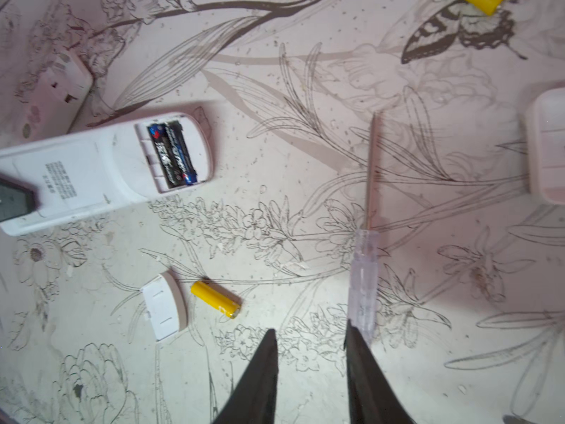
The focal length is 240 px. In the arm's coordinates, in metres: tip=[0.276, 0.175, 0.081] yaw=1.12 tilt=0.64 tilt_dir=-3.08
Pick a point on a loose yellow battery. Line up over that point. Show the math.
Loose yellow battery: pixel (215, 299)
Spot straight below the gripper: (344, 294)
Gap right in the picture ~ -0.099 m
Gap up in the picture ~ -0.009 m
Picture right, in the arm's axes = (cos(yaw), sin(yaw)) = (cos(1.12), sin(1.12)) = (0.436, 0.900)
Picture up, in the arm's axes = (-sin(yaw), cos(yaw)) = (-0.900, 0.436)
Move = gap right * picture right + gap up * picture up = -0.099 * (0.436, 0.900) + (-0.009) * (-0.900, 0.436) = (-0.035, -0.093) m
Target = tip + move = (0.276, 0.175) + (-0.035, -0.093) = (0.241, 0.082) m
Distance to move = sqrt((-0.035)**2 + (-0.093)**2) = 0.099 m
Lined up before moving (within 0.02 m)? 0.099 >= 0.02, so no
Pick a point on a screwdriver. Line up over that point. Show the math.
Screwdriver: pixel (363, 272)
Spot straight below the gripper: (344, 294)
Gap right in the picture ~ 0.013 m
Gap up in the picture ~ 0.015 m
Picture right, in the arm's axes = (cos(yaw), sin(yaw)) = (cos(1.12), sin(1.12)) = (0.436, 0.900)
Picture up, in the arm's axes = (-sin(yaw), cos(yaw)) = (-0.900, 0.436)
Move = gap right * picture right + gap up * picture up = 0.013 * (0.436, 0.900) + 0.015 * (-0.900, 0.436) = (-0.008, 0.018) m
Target = tip + move = (0.276, 0.175) + (-0.008, 0.018) = (0.268, 0.193) m
Distance to move = sqrt((-0.008)**2 + 0.018**2) = 0.01970 m
Lined up before moving (within 0.02 m)? 0.01970 < 0.02, so yes
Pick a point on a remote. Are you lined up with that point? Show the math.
Remote: pixel (98, 172)
Spot straight below the gripper: (344, 294)
Gap right in the picture ~ -0.164 m
Gap up in the picture ~ 0.080 m
Picture right, in the arm's axes = (cos(yaw), sin(yaw)) = (cos(1.12), sin(1.12)) = (0.436, 0.900)
Picture up, in the arm's axes = (-sin(yaw), cos(yaw)) = (-0.900, 0.436)
Move = gap right * picture right + gap up * picture up = -0.164 * (0.436, 0.900) + 0.080 * (-0.900, 0.436) = (-0.144, -0.113) m
Target = tip + move = (0.276, 0.175) + (-0.144, -0.113) = (0.132, 0.062) m
Distance to move = sqrt((-0.144)**2 + (-0.113)**2) = 0.183 m
Lined up (within 0.02 m)? 0.183 >= 0.02, so no
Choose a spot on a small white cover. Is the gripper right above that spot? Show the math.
Small white cover: pixel (164, 310)
Spot straight below the gripper: (344, 294)
Gap right in the picture ~ -0.159 m
Gap up in the picture ~ -0.025 m
Picture right, in the arm's axes = (cos(yaw), sin(yaw)) = (cos(1.12), sin(1.12)) = (0.436, 0.900)
Picture up, in the arm's axes = (-sin(yaw), cos(yaw)) = (-0.900, 0.436)
Move = gap right * picture right + gap up * picture up = -0.159 * (0.436, 0.900) + (-0.025) * (-0.900, 0.436) = (-0.047, -0.154) m
Target = tip + move = (0.276, 0.175) + (-0.047, -0.154) = (0.229, 0.021) m
Distance to move = sqrt((-0.047)**2 + (-0.154)**2) = 0.161 m
Lined up (within 0.02 m)? 0.161 >= 0.02, so no
